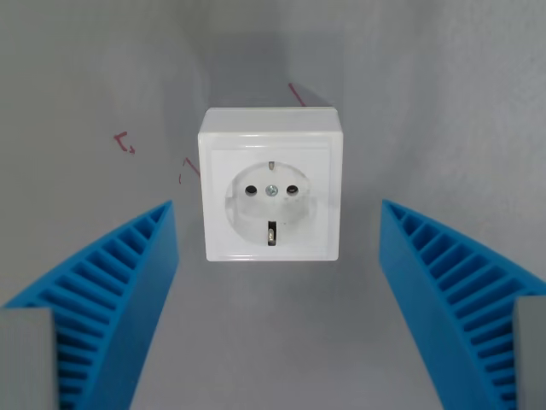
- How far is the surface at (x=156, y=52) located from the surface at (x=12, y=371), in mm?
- 186 millimeters
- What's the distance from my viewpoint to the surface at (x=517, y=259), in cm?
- 28.9 centimeters
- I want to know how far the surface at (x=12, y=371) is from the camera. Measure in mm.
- 88 millimeters
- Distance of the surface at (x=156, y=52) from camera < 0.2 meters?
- no
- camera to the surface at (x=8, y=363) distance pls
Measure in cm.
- 8.8 centimeters
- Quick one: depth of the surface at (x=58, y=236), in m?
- 0.281 meters
